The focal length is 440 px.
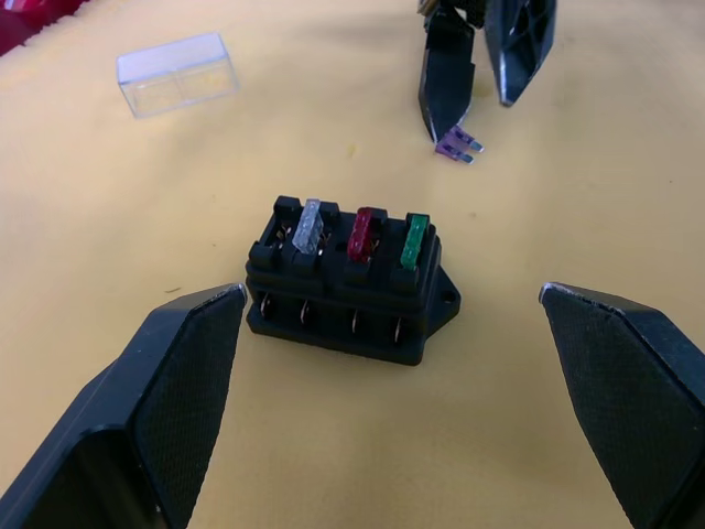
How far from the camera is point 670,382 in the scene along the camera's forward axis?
0.062m

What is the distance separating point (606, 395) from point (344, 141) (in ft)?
0.594

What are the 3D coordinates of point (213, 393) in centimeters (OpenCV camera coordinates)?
(-2.6, 2.4, 8.0)

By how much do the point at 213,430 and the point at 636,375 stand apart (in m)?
0.074

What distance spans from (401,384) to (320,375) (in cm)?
2.8

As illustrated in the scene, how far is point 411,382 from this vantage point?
0.144 metres

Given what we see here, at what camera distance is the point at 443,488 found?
12.0cm

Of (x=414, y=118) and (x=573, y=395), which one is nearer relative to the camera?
(x=573, y=395)

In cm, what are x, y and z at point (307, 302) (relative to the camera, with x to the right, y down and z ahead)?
(-1.5, 1.3, 14.5)

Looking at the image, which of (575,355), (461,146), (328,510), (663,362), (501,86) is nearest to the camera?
(663,362)

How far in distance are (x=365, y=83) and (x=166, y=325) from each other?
230mm

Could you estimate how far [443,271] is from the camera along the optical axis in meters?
0.157

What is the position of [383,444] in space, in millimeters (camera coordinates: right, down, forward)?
(9, 55, 131)

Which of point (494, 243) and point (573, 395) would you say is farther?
point (494, 243)

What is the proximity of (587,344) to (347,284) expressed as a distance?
70 mm

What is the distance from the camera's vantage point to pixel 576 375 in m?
0.088

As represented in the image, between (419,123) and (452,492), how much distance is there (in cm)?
17.9

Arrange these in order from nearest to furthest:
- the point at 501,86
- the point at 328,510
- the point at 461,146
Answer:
the point at 328,510
the point at 501,86
the point at 461,146

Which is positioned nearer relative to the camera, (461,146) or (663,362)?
(663,362)

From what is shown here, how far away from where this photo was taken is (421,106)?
237mm

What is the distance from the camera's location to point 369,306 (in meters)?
0.136

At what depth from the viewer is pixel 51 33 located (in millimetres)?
348

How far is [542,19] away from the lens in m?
0.168
